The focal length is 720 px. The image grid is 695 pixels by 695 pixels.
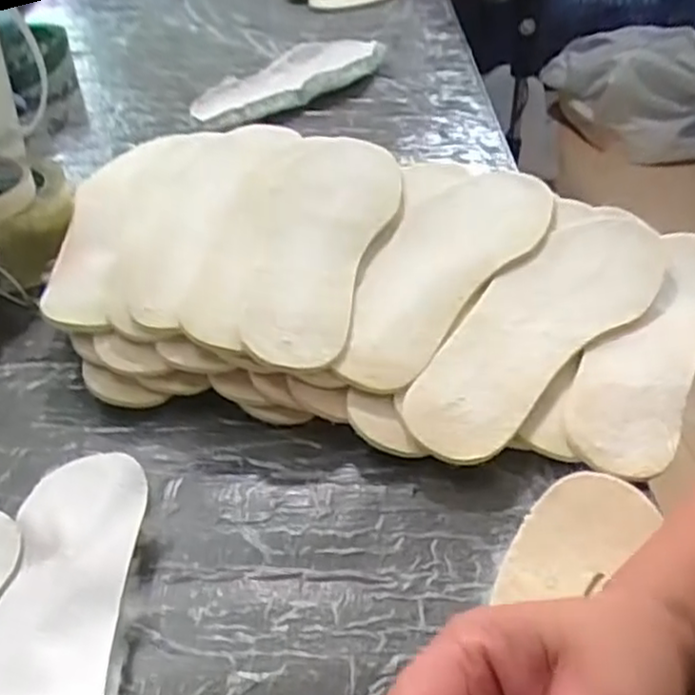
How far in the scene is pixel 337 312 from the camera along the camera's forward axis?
1.459 ft

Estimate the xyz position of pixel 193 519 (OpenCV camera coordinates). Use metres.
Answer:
(-0.084, 0.094, 0.397)

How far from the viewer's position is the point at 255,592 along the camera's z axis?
36.0cm

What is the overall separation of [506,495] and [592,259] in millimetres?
213

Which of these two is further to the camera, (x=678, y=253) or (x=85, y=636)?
(x=678, y=253)

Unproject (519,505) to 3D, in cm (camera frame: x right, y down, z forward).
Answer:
(9.4, 8.6, 39.7)

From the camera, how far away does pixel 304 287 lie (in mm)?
456

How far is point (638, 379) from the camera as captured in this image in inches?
17.68

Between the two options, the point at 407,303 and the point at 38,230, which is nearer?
the point at 407,303

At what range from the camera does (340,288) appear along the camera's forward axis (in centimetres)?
46.6

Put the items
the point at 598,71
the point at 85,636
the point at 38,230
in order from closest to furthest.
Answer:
the point at 85,636, the point at 38,230, the point at 598,71

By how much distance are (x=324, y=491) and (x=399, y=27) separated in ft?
2.291

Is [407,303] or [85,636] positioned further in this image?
[407,303]

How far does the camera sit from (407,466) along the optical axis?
41.6 centimetres

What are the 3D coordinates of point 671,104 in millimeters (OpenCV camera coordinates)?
(1076, -807, 2405)

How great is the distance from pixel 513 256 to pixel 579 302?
57 mm

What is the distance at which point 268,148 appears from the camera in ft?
1.914

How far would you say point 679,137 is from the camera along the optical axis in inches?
96.98

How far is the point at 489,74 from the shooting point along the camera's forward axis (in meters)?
1.791

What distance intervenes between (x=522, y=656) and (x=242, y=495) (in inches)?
8.46

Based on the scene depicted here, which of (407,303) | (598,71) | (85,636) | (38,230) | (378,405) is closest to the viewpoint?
(85,636)

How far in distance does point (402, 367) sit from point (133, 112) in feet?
1.663

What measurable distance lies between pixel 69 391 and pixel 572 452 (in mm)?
316
